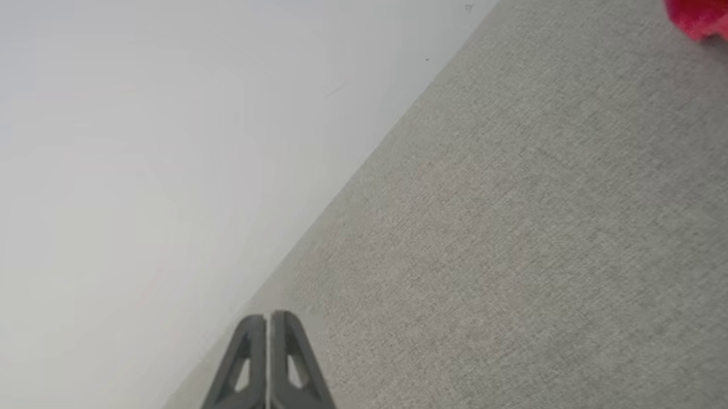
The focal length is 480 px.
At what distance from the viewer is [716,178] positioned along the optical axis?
0.631ft

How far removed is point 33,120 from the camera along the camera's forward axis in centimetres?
50.8

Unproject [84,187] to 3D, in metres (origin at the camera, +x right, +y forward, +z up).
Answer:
(-0.352, 0.558, 0.023)

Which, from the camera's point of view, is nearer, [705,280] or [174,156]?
[705,280]

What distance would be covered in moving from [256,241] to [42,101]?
0.319 m

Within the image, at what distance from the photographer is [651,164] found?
0.214 m

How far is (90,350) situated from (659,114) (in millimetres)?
714

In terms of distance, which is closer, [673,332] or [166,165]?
[673,332]

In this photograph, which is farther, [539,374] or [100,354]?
[100,354]

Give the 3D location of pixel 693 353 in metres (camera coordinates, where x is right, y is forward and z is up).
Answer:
(0.100, 0.168, -0.047)

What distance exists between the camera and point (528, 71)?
31.2 centimetres

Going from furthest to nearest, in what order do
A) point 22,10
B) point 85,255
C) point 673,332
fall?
1. point 85,255
2. point 22,10
3. point 673,332

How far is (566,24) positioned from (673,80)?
0.097 metres

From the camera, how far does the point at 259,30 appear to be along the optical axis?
0.542 m

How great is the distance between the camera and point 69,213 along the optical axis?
0.565 m

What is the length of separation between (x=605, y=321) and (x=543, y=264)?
3.7 cm

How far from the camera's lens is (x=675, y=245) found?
0.190 metres

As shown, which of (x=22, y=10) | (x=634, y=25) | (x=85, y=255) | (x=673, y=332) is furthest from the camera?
(x=85, y=255)

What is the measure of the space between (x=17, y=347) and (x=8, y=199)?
0.239 metres

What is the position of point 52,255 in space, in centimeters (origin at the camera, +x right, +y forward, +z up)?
(-41.9, 58.1, -6.8)

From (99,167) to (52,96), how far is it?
9.7 cm

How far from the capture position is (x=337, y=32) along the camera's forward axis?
562 mm

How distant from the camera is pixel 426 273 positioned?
27.4 cm
